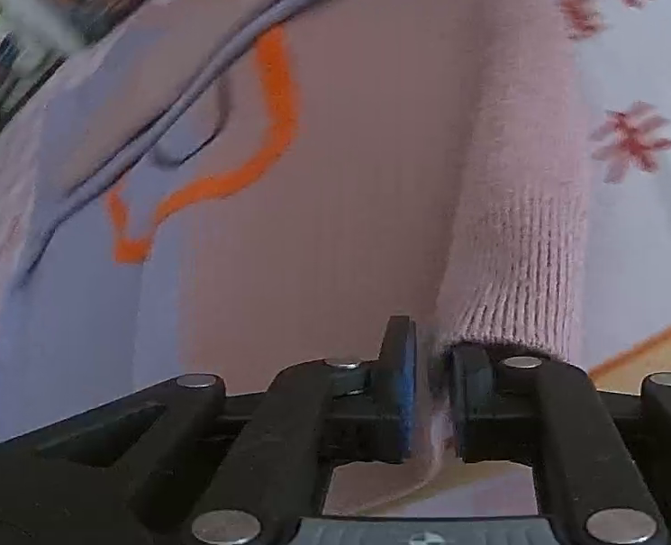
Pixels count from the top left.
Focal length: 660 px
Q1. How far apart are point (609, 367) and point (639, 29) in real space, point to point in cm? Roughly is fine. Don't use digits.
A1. twelve centimetres

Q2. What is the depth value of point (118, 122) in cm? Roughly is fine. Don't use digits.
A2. forty centimetres

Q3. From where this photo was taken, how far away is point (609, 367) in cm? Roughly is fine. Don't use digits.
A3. sixteen centimetres

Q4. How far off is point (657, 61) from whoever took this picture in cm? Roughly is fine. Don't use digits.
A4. nineteen centimetres

